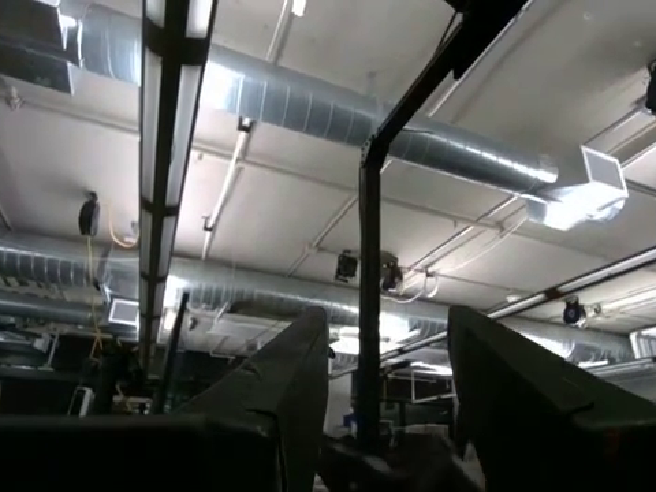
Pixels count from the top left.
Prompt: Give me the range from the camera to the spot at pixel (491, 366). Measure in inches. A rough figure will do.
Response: Roughly 3 inches from the viewpoint.

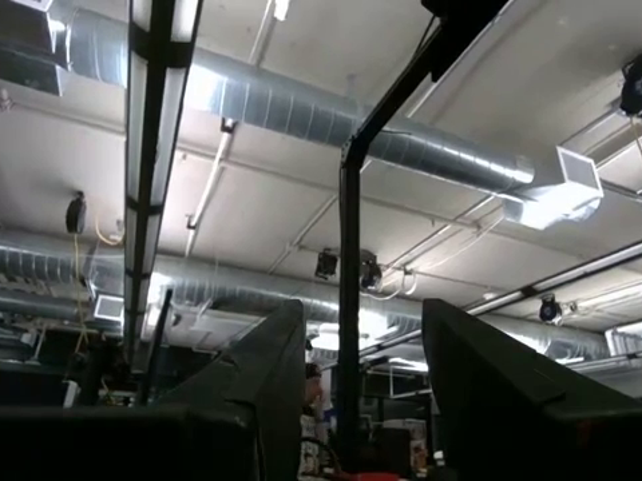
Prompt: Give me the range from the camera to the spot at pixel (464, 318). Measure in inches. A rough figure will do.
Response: Roughly 4 inches from the viewpoint.

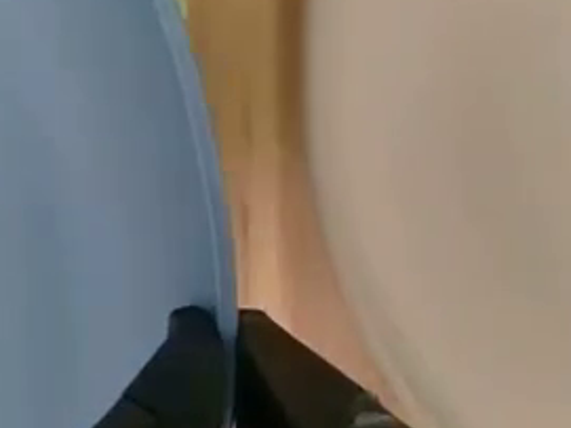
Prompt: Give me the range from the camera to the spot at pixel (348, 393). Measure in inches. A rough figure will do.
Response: Roughly 3 inches from the viewpoint.

